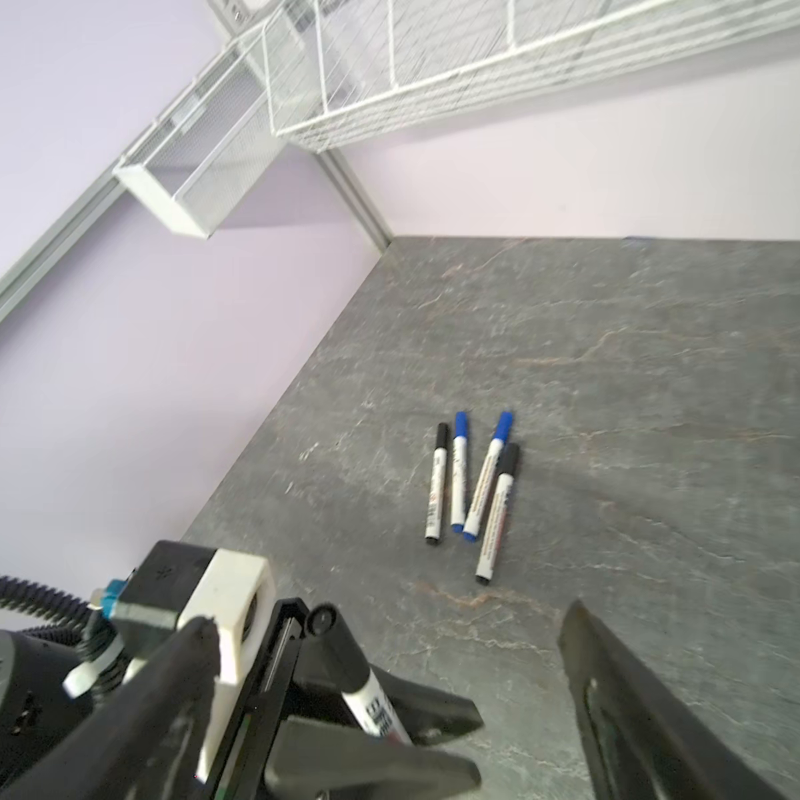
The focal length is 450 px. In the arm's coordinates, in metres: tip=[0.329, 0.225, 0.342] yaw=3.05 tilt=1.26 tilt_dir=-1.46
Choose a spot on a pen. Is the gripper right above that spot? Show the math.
Pen: pixel (371, 692)
Spot straight below the gripper: (648, 758)
Gap right in the picture ≈ -0.057 m
Gap up in the picture ≈ 0.008 m
Picture right, in the arm's axes = (cos(yaw), sin(yaw)) = (cos(3.05), sin(3.05)) = (-0.996, 0.091)
Picture up, in the arm's axes = (-sin(yaw), cos(yaw)) = (-0.091, -0.996)
Move = gap right × picture right + gap up × picture up = -0.057 × (-0.996, 0.091) + 0.008 × (-0.091, -0.996) = (0.056, -0.013) m
New position = tip + move = (0.329, 0.225) + (0.056, -0.013) = (0.385, 0.212) m
Distance to move = √(0.056² + (-0.013)²) = 0.057 m
Lined up (within 0.02 m)? 0.057 ≥ 0.02, so no
